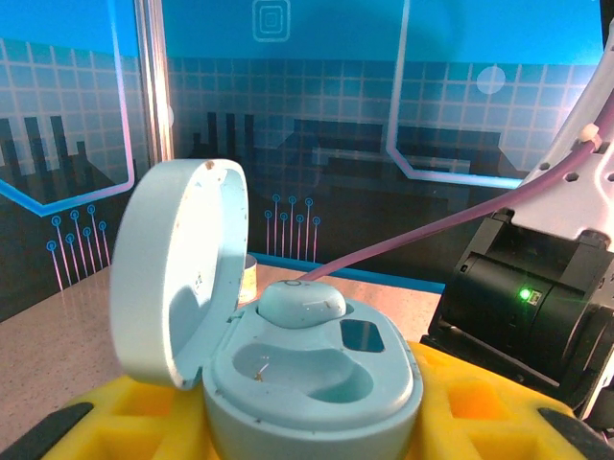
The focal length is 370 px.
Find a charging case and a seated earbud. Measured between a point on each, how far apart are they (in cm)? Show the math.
Charging case: pixel (318, 406), depth ≈ 5.4 cm
Seated earbud: pixel (301, 302), depth ≈ 8.4 cm
Difference across the image ≈ 1.0 cm
Depth difference = 8.4 - 5.4 = 3.0 cm
Straight-line distance = √(difference across the image² + depth difference²) = √(1.0² + 3.0²) = 3.2 cm
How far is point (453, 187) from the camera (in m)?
0.69
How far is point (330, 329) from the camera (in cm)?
8.0
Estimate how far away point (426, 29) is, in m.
0.63
